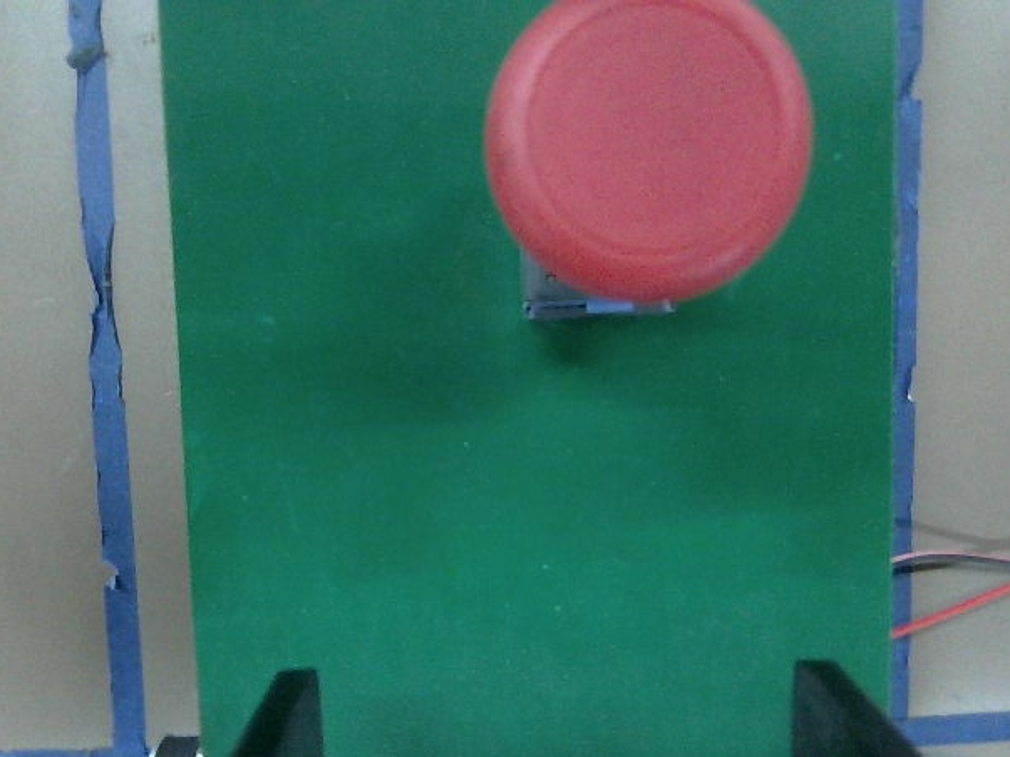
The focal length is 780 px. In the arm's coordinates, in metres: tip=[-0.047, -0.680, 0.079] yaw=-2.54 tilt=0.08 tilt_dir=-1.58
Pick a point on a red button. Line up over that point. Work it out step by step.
Red button: at (649, 121)
Going straight down, the gripper lands at: (548, 671)
Error right in the picture ≈ 0.011 m
Error up in the picture ≈ 0.099 m
Picture right, in the arm's axes = (cos(yaw), sin(yaw)) = (cos(-2.54), sin(-2.54)) = (-0.824, -0.566)
Picture up, in the arm's axes = (-sin(yaw), cos(yaw)) = (0.566, -0.824)
Move = error right · picture right + error up · picture up = 0.011 · (-0.824, -0.566) + 0.099 · (0.566, -0.824) = (0.047, -0.088) m
Target = tip + move = (-0.047, -0.680) + (0.047, -0.088) = (0.000, -0.768) m
Length of the move = √(0.047² + (-0.088)²) = 0.100 m
Already lined up (within 0.02 m)? 0.100 ≥ 0.02, so no
